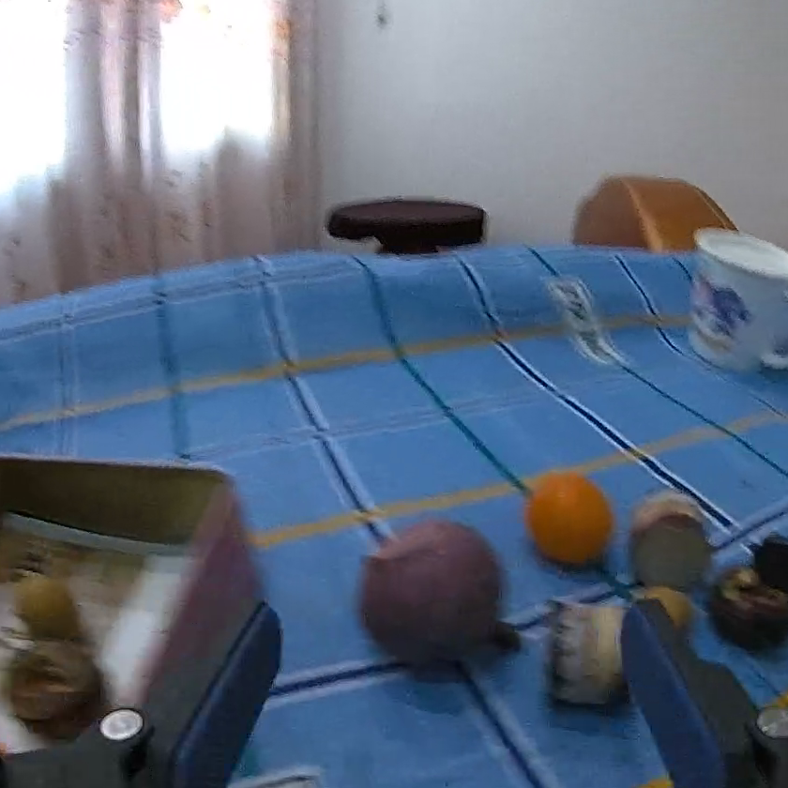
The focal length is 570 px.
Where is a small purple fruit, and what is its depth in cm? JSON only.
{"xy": [430, 586], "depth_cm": 16.6}
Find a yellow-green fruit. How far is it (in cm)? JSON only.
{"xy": [44, 603], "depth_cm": 16.4}
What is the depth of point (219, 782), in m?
0.074
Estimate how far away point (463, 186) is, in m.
2.313
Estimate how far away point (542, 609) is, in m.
0.214
